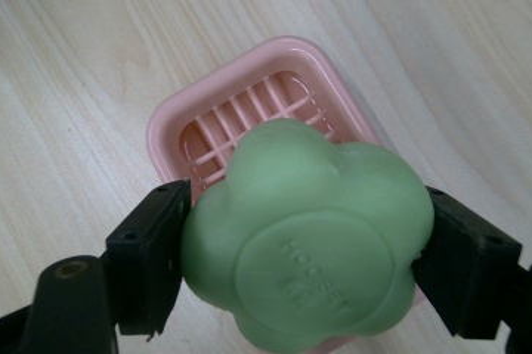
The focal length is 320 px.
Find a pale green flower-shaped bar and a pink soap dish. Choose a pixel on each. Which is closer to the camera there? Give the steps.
Pale green flower-shaped bar: pixel (308, 247), depth ≈ 7.1 cm
Pink soap dish: pixel (172, 126), depth ≈ 13.5 cm
Comparison: 7.1 < 13.5
Answer: pale green flower-shaped bar
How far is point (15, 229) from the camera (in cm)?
17.1
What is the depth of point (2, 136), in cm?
17.5
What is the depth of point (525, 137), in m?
0.156
